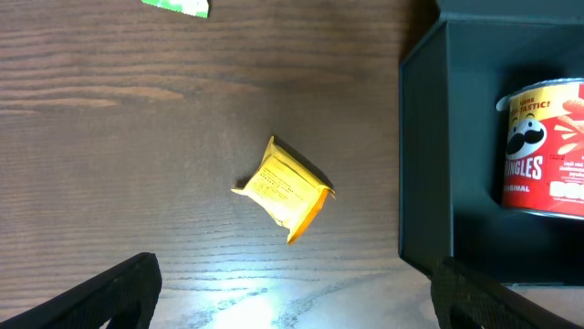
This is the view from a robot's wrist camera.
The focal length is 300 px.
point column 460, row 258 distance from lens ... 10.6 in
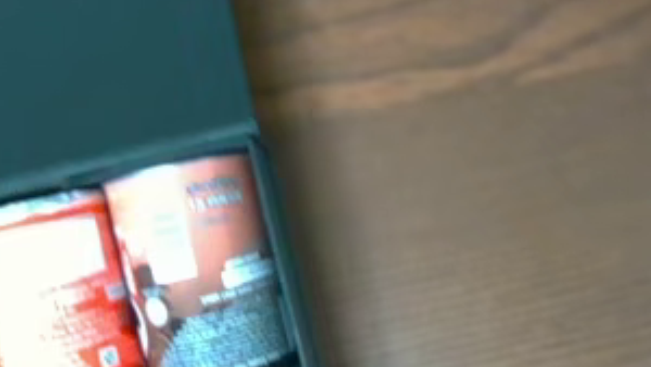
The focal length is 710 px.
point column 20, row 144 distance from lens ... 10.7 in
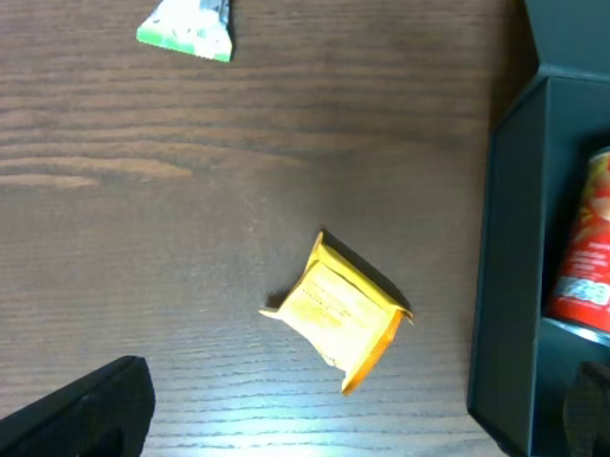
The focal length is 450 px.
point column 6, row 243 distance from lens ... 12.0 in
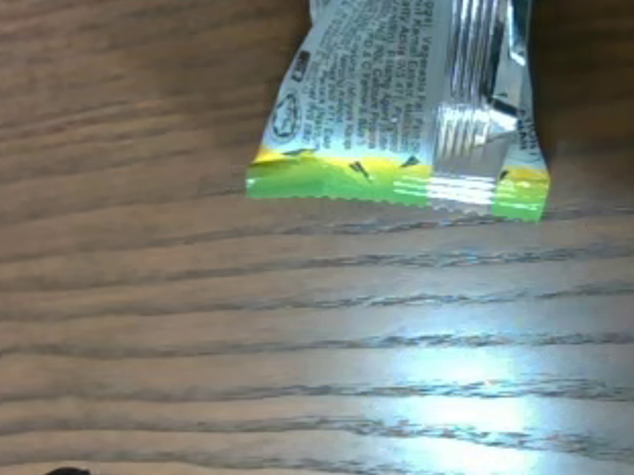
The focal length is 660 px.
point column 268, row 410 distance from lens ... 6.6 in
